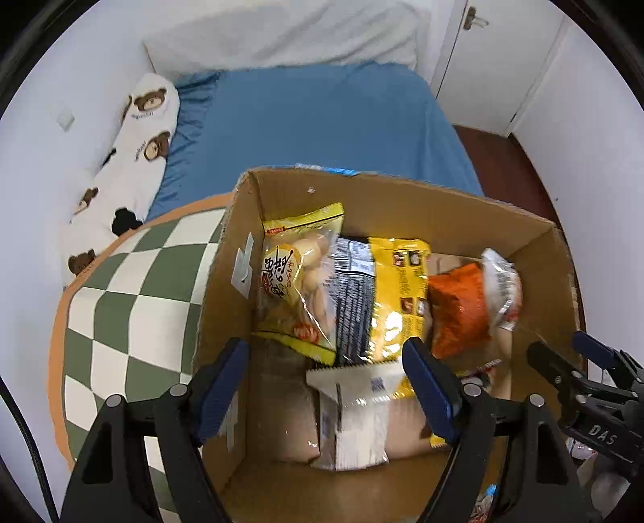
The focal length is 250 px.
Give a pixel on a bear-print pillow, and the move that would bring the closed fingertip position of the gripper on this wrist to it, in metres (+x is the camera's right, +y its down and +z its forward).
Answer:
(133, 137), offset (-0.794, -0.595, 0.561)

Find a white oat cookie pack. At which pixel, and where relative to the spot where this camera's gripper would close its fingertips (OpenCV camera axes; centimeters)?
(503,286), offset (19.7, -1.9, 8.9)

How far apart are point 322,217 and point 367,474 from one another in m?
0.23

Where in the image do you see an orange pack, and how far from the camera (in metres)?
[459,310], 0.211 metres

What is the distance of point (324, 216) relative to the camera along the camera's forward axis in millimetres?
201

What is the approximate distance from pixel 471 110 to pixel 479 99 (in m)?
0.12

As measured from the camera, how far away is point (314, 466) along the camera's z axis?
0.18 m

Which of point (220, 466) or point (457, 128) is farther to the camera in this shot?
point (457, 128)

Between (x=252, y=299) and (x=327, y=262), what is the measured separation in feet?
0.25

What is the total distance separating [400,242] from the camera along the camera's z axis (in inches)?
9.61

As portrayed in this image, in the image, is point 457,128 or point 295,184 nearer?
point 295,184

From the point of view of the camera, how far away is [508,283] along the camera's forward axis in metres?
0.22

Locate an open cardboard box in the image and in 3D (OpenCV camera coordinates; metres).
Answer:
(423,201), at (0.085, -0.060, 0.195)

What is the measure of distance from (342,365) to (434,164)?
786 mm

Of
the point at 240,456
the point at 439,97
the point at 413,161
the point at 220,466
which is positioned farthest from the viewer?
the point at 439,97

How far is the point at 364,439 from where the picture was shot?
163mm

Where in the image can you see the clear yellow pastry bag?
(298, 282)

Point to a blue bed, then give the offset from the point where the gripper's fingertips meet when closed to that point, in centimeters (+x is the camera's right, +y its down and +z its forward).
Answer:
(314, 121), offset (-3.4, -59.0, 66.8)

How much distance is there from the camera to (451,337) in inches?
8.49

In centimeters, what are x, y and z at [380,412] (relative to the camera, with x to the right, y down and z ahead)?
(4.4, 11.0, 16.7)

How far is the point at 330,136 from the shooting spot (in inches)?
30.43

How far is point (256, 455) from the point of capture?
18.6 cm

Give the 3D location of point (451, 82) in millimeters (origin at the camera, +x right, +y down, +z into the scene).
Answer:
(834, -1242, 1110)
